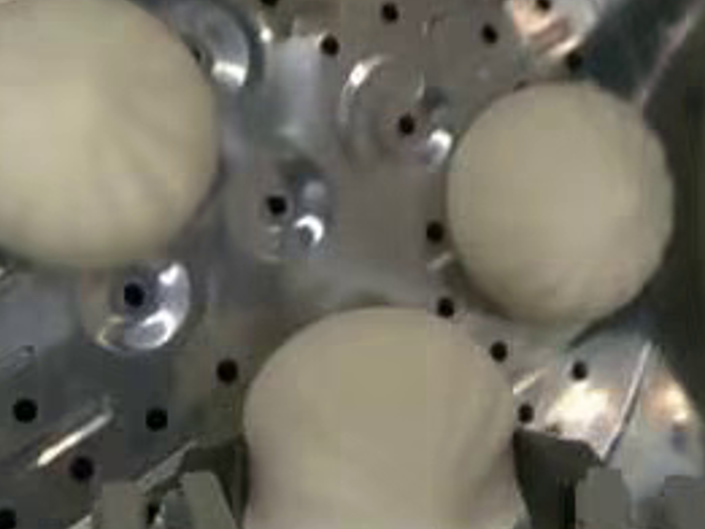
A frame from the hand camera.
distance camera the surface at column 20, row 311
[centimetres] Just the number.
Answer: 24.8
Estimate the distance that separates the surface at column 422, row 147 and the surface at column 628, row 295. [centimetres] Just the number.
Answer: 7.9
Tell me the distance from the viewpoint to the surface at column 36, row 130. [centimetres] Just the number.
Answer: 21.0
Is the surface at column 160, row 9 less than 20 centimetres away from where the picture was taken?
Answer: no
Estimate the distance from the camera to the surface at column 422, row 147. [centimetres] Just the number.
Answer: 28.8
